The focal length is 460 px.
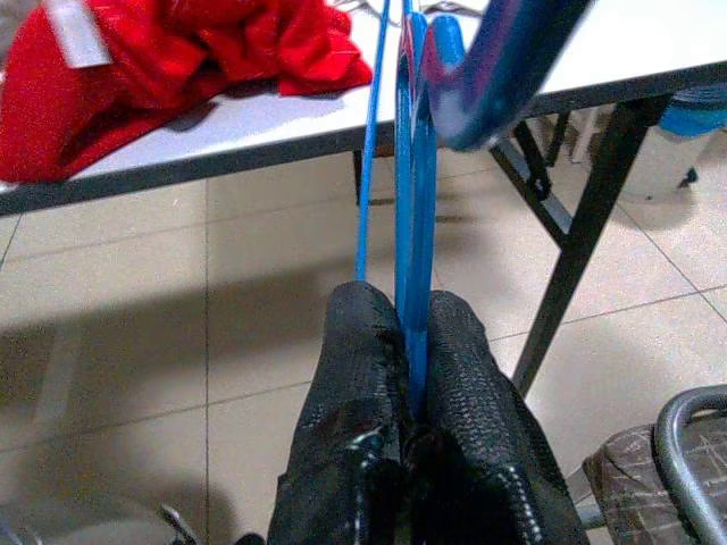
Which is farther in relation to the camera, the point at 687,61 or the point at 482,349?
the point at 687,61

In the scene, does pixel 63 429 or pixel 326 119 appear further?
pixel 63 429

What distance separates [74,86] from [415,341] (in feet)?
0.895

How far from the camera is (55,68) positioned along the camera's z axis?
9.66 inches

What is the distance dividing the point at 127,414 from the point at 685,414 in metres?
0.952

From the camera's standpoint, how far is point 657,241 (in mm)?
1169

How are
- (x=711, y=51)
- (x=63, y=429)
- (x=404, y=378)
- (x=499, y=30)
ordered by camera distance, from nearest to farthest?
(x=499, y=30)
(x=404, y=378)
(x=711, y=51)
(x=63, y=429)

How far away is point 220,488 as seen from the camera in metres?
0.834

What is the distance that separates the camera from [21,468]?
874 mm

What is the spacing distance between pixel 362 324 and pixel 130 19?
25.9 centimetres

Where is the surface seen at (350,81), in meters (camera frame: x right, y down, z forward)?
(-0.010, -0.130, 0.312)

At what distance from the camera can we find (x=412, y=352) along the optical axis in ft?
0.239

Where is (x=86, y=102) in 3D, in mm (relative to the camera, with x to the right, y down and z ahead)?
(-162, -97, 261)

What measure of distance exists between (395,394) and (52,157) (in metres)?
0.285

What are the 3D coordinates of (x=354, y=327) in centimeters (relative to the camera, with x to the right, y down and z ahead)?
(-0.2, 0.9, 7.2)

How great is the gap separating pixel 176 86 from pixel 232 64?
0.122ft

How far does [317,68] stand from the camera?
0.977ft

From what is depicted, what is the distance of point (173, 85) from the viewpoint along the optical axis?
0.276m

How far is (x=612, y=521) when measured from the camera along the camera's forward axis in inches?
17.74

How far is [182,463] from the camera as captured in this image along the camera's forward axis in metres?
0.864

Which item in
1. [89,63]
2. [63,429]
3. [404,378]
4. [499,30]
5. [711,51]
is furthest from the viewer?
[63,429]

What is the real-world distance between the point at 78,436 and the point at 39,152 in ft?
2.811

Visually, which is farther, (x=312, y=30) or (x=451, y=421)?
(x=312, y=30)
